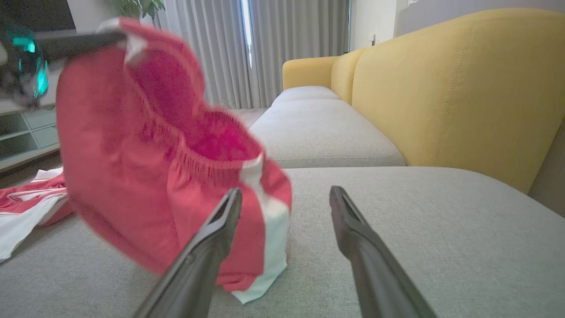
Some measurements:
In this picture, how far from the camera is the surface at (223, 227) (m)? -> 0.083 meters.
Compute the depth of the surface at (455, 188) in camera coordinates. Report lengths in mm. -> 355 millimeters.
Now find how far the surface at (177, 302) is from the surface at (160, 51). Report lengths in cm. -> 23.7 centimeters.
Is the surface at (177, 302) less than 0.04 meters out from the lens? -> No.
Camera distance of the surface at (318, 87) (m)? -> 2.438 meters.
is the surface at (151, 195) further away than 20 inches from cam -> No.
